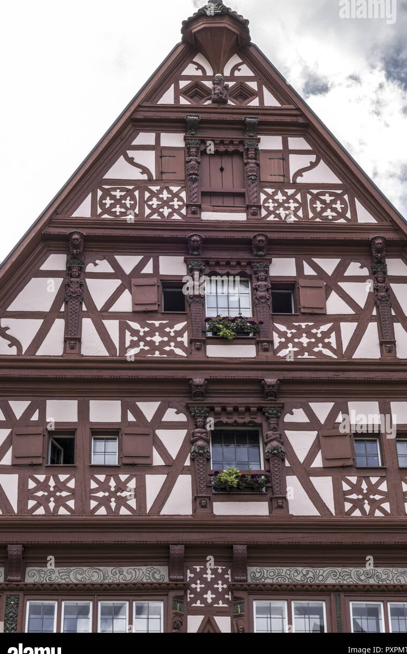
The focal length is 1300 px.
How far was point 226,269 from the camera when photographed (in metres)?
29.3

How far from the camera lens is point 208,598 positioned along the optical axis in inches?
1003

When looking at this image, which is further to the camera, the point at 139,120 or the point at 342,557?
the point at 139,120

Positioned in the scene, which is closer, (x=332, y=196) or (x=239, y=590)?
(x=239, y=590)

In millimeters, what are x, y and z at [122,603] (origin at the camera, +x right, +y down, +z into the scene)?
(-1578, 5386, 25437)

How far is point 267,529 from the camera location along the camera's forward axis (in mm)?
26060

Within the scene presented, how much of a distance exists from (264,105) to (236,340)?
6615 millimetres

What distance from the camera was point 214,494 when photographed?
26511 mm

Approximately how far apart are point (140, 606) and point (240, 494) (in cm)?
304

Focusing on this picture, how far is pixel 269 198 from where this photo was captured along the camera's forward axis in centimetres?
3029

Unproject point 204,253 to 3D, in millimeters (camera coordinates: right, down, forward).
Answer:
(30, -1669, 29513)

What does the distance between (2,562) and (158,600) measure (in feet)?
10.4

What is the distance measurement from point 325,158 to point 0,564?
12.3 m

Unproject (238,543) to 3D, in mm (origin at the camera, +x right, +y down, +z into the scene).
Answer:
(701, 4292, 25863)

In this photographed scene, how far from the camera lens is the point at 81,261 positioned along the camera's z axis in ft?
95.6

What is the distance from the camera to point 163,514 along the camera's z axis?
86.0ft

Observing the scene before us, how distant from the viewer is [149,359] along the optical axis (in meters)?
27.9

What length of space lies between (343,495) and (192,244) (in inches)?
264

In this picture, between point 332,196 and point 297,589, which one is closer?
point 297,589

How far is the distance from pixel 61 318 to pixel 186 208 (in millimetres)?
4053

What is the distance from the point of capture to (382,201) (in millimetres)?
30100
